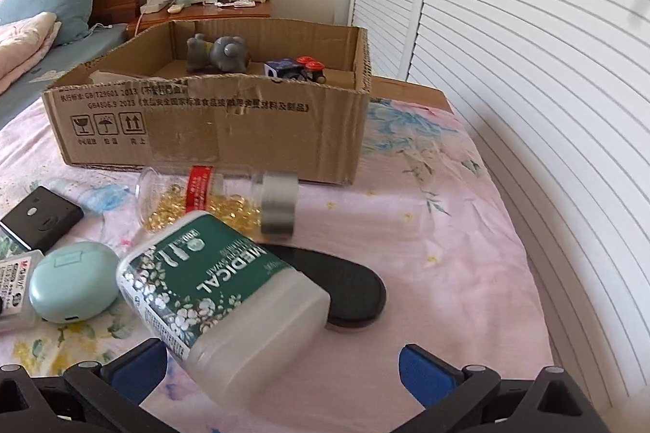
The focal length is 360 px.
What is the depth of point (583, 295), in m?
0.282
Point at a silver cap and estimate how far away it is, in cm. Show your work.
Location: (279, 185)
Endpoints: (276, 237), (280, 172)
Span in pixels = √((280 − 276)² + (237 − 172)²) = 65 px
True span ≈ 3.7 cm
Depth = focal length × true span / span in pixels = 360 × 3.7 / 65 = 20.5 cm
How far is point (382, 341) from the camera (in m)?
0.177
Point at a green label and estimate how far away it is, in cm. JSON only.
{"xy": [193, 277], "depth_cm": 14.9}
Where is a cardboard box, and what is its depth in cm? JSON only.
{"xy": [260, 122], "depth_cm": 22.1}
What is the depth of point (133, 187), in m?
0.250
